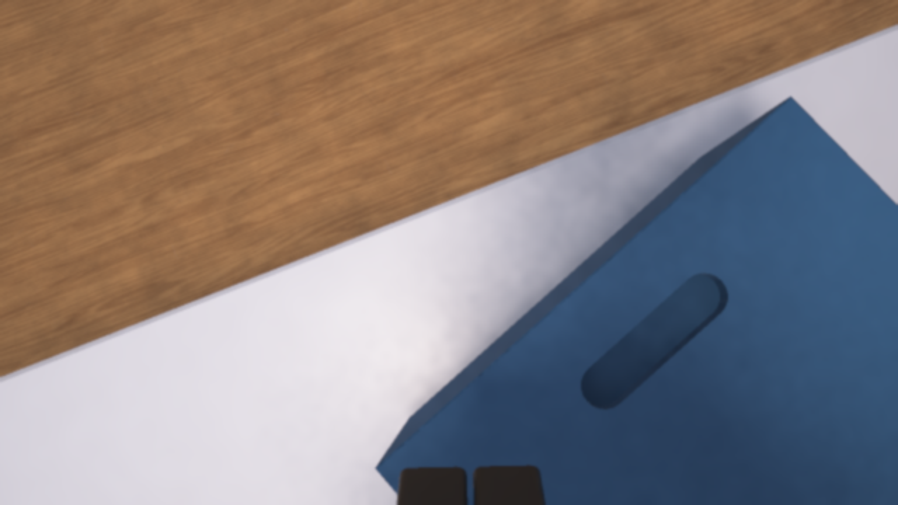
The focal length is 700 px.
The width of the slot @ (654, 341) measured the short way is 1 cm.
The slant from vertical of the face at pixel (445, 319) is 90 degrees.
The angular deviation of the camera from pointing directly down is 5 degrees.
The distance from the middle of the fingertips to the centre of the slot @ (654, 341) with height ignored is 5 cm.
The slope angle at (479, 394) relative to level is 0 degrees.
